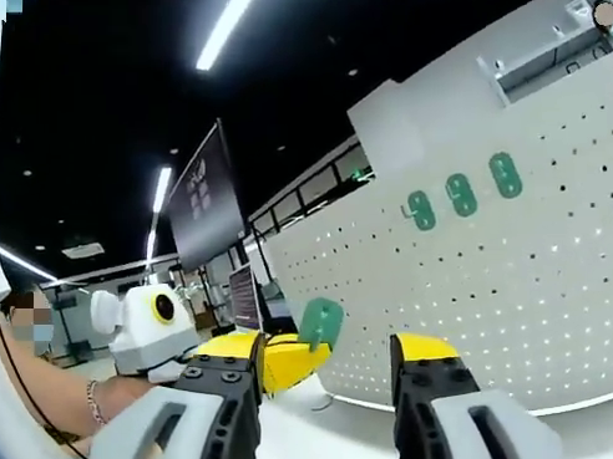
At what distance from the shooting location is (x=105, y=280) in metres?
4.807

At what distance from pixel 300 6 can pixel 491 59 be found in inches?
74.73

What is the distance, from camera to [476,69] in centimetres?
186.6

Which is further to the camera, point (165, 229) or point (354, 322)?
point (165, 229)

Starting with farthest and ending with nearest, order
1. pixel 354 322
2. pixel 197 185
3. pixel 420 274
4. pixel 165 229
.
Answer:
pixel 165 229 → pixel 197 185 → pixel 354 322 → pixel 420 274

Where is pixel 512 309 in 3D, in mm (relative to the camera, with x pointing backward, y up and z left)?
(-206, -89, -214)

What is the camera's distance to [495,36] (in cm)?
157.2

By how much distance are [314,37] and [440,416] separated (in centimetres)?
252.1

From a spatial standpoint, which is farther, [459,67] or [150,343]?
[459,67]

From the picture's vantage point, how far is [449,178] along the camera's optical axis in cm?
24.0

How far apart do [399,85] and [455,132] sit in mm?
883

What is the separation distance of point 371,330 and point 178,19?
214.7 centimetres

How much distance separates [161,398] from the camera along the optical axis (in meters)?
0.053

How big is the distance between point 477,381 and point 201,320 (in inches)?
201.06

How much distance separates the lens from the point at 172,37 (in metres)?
1.413

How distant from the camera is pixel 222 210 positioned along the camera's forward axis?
0.732 meters

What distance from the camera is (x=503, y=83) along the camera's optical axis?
1.441 meters

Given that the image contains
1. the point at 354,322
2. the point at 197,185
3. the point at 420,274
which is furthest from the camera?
the point at 197,185

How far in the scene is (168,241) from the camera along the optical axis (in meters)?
5.125

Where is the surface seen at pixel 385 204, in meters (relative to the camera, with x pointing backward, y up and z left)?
(-0.308, 0.030, -0.095)

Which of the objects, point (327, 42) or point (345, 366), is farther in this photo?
point (327, 42)

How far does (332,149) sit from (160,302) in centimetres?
406.3

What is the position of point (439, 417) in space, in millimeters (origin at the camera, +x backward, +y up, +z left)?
(-51, -52, -34)
